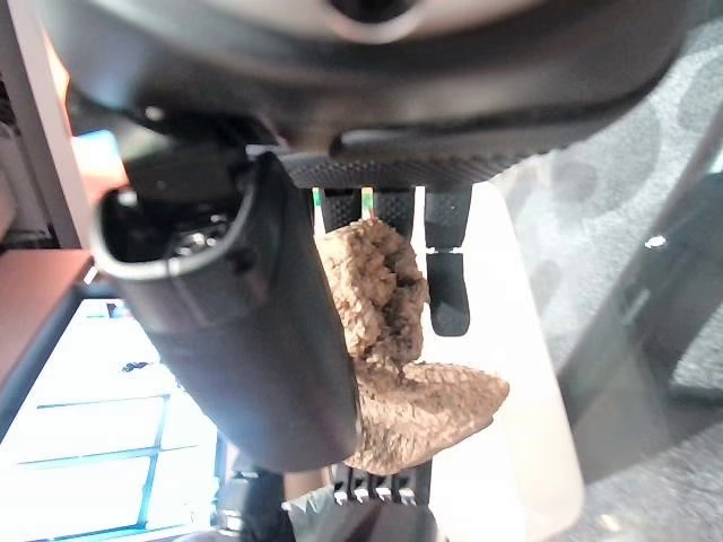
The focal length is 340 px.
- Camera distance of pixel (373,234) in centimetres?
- Estimated at 12.6 centimeters.
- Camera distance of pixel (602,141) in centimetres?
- Estimated at 25.9 centimeters.
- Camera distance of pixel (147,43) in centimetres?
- Estimated at 4.2 centimeters.
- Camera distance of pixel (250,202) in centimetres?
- Estimated at 5.4 centimeters.
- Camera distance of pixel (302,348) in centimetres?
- Estimated at 6.8 centimeters.
